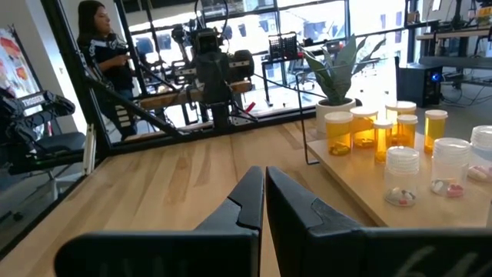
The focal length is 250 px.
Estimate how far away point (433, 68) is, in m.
2.58
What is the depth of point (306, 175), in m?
0.47
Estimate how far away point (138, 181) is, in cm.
55.9
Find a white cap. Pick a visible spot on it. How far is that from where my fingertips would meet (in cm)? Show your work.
Where the fingertips would meet: at (269, 183), depth: about 10.9 cm
White cap: at (337, 118), depth: about 40.8 cm
Ahead = object depth - fingertip depth = 40.8 - 10.9 = 29.9 cm
Right of the fingertips: about 13.9 cm
Down from the fingertips: about -5.5 cm
Distance = sqrt(ahead^2 + right^2 + down^2) = sqrt(29.9^2 + 13.9^2 + (-5.5)^2) = 33.4 cm
